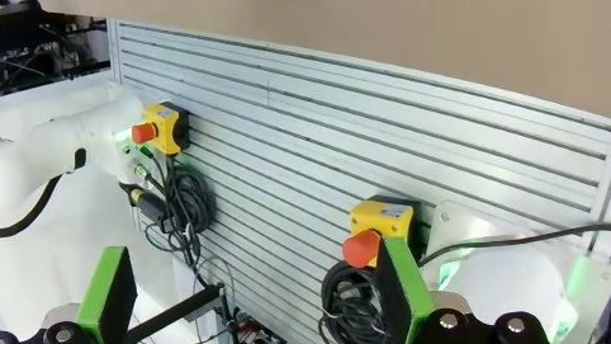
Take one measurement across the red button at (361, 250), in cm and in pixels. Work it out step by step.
True span: about 4.0 cm
Opposite edges: (361, 232), (361, 267)
Span in pixels = 267 - 232 = 35 px
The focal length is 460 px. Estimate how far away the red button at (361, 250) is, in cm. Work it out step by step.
Distance from the camera = focal length * true span / span in pixels = 460 * 4.0 / 35 = 52.6 cm
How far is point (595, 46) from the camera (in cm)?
24.4
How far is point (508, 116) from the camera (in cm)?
43.0
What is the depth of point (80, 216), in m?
1.372
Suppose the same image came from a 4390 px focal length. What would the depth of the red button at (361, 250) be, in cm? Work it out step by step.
Distance from the camera = focal length * true span / span in pixels = 4390 * 4.0 / 35 = 501.7 cm
